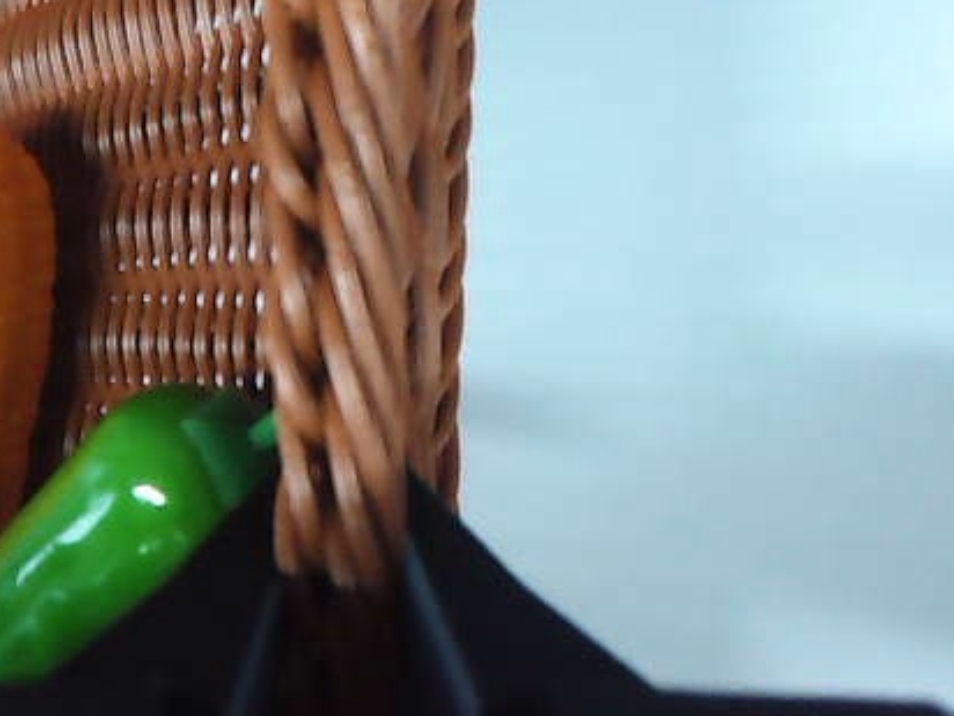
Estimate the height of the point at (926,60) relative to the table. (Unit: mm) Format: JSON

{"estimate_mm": 0}

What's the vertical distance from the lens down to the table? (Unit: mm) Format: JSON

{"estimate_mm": 292}

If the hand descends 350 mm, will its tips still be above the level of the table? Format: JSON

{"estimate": false}

